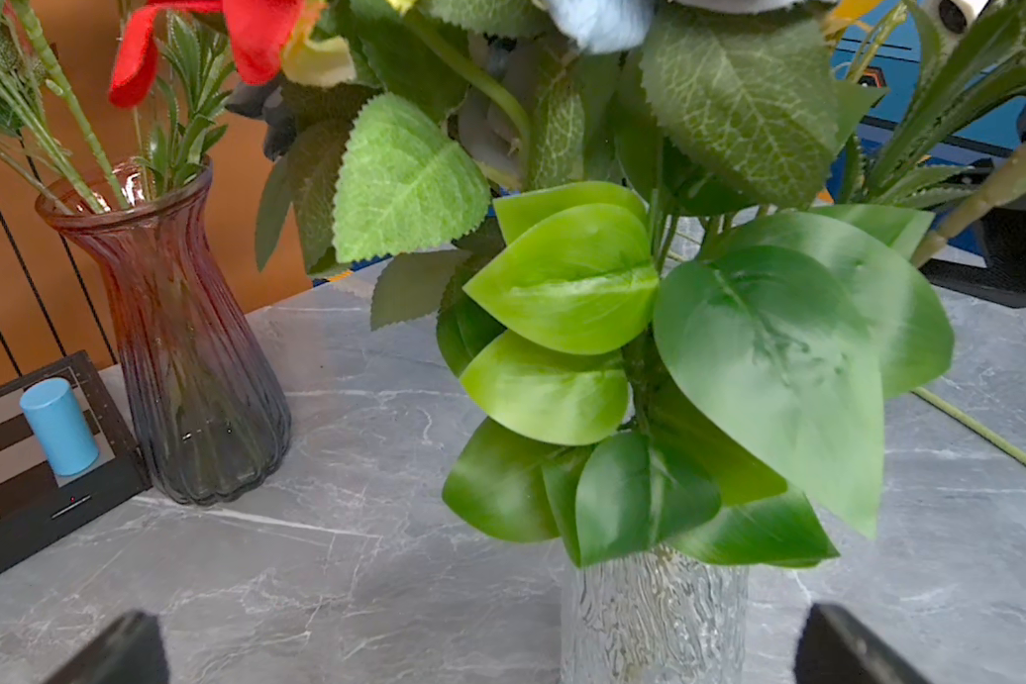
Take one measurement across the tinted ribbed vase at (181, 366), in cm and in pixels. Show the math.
True span ≈ 21.9 cm
Opposite edges: (120, 176), (225, 499)
Span in the image = sqrt((225 - 120)^2 + (499 - 176)^2) = 340 px
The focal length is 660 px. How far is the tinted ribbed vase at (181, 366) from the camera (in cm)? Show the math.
Distance from the camera = focal length * true span / span in the image = 660 * 21.9 / 340 = 42.5 cm
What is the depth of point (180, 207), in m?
0.386
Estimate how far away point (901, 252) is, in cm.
16.2
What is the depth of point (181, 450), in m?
0.450
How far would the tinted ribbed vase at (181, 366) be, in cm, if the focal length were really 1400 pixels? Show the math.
Distance from the camera = focal length * true span / span in the image = 1400 * 21.9 / 340 = 90.2 cm
